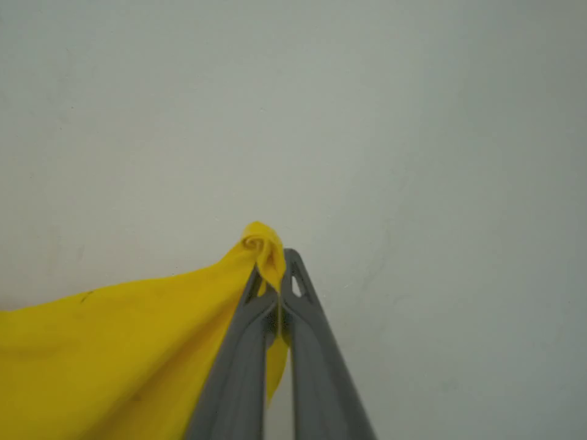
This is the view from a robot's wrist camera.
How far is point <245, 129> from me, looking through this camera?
0.234 meters.
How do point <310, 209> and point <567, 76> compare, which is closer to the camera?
Point <310, 209>.
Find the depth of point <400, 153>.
0.236 meters.
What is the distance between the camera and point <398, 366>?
0.247 meters.
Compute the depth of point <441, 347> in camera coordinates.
0.250 meters.
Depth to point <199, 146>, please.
0.228 meters.
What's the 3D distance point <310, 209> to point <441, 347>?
0.158 meters.
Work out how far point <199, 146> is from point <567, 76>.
0.316 meters.
